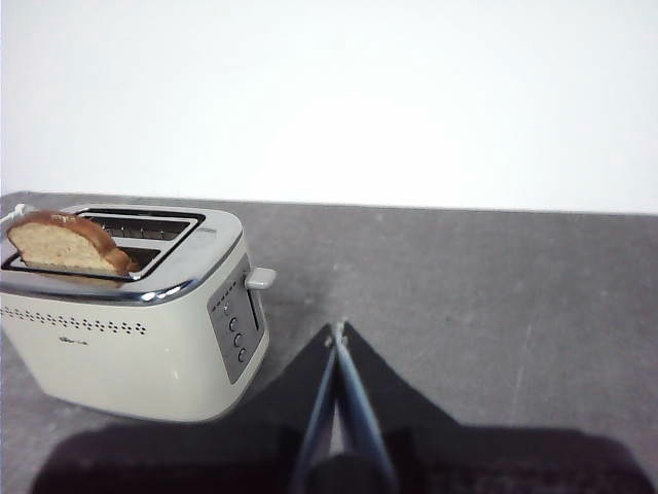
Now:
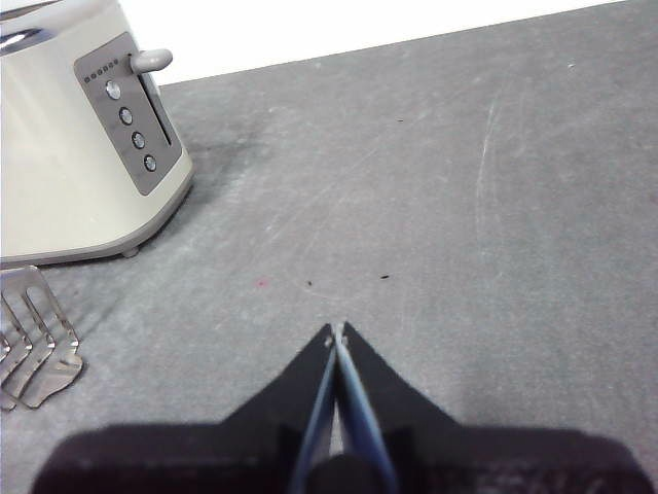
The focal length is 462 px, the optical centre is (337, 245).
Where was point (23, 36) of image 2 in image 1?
[179, 288]
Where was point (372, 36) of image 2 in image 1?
[431, 198]
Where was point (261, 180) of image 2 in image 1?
hidden
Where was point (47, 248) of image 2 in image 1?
[150, 414]
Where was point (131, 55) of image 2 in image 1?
[245, 272]
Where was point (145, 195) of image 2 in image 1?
[234, 382]
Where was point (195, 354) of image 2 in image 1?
out of view
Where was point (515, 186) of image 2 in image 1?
hidden
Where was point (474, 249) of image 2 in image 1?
out of view
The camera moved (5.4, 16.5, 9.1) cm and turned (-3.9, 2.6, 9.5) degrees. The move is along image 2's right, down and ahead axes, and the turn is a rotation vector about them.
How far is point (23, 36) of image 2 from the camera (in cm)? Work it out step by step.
In image 1: (179, 288)
Lens distortion: small
Without the rotation = (179, 288) rotated by (3.9, -2.6, -9.5) degrees = (163, 284)
Disparity in y = 284 - 36 = 248 px
Pixels from centre = 284 - 245 = 39 px
Depth = (focal length × move down - pixels from centre × move ahead) / disparity = (462 × 16.5 - 39 × 9.1) / 248 = (7623 - 354.9) / 248 = 7268.1 / 248 = 29.3 cm
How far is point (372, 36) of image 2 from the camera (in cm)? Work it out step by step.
In image 1: (431, 198)
Lens distortion: small
Without the rotation = (431, 198) rotated by (3.9, -2.6, -9.5) degrees = (399, 153)
Disparity in y = 153 - 36 = 117 px
Pixels from centre = 153 - 245 = -92 px
Depth = (focal length × move down - pixels from centre × move ahead) / disparity = (462 × 16.5 - (-92) × 9.1) / 117 = (7623 - (-837.2)) / 117 = 8460.2 / 117 = 72.3 cm
